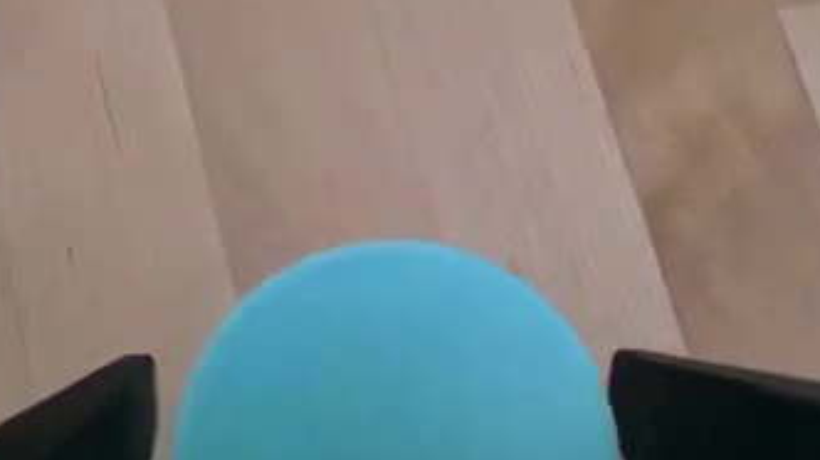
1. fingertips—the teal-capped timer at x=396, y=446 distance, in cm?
3 cm from the fingertips.
